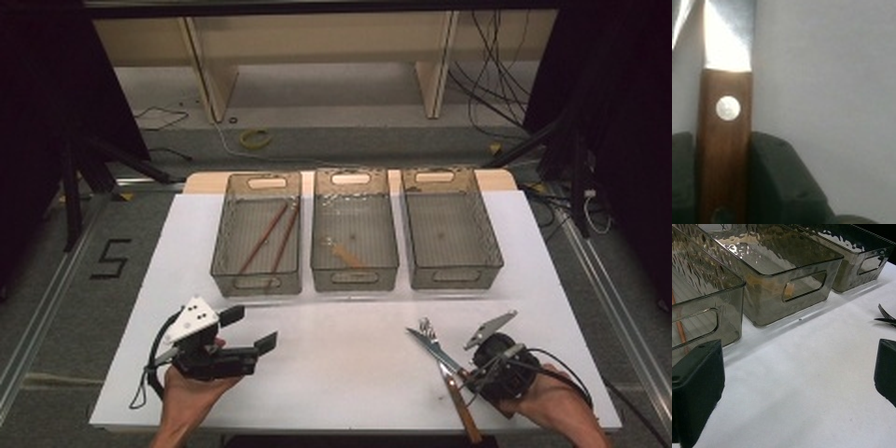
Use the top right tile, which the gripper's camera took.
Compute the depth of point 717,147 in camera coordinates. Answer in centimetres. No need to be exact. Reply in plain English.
The distance from the camera to point 717,147 is 9 cm.
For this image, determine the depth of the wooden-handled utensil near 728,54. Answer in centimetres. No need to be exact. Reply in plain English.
The camera sees the wooden-handled utensil near 728,54 at a depth of 9 cm.
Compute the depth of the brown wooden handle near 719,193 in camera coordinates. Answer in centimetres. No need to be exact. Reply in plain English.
The brown wooden handle near 719,193 appears at a camera distance of 9 cm.
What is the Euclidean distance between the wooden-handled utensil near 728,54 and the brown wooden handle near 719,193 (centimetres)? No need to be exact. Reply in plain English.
In the real scene, the wooden-handled utensil near 728,54 and the brown wooden handle near 719,193 are separated by 3 cm, point to point.
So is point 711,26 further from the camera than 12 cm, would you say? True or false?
false
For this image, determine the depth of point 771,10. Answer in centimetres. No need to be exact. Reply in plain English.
In camera coordinates, point 771,10 has a depth of 12 cm.
